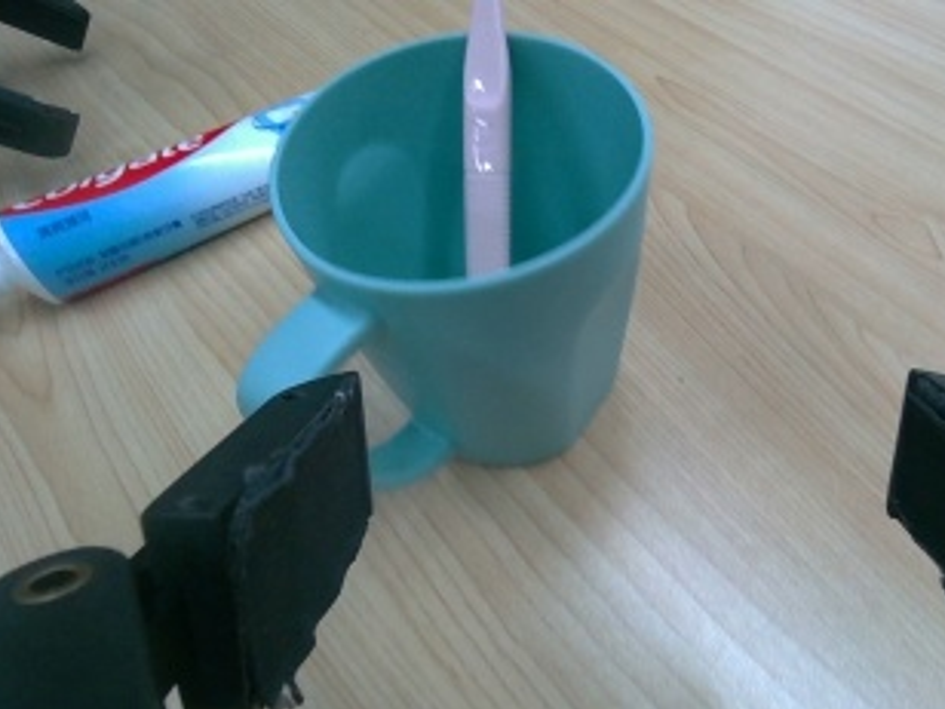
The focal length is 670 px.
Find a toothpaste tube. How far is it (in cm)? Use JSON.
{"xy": [105, 225], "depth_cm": 24.8}
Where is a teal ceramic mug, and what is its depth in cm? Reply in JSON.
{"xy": [495, 345], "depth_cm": 14.7}
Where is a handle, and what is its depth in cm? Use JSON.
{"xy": [323, 329], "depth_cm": 13.6}
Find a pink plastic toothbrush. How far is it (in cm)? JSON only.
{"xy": [486, 47], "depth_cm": 16.7}
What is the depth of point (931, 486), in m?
0.085
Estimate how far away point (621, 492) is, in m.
0.210
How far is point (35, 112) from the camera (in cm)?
27.7
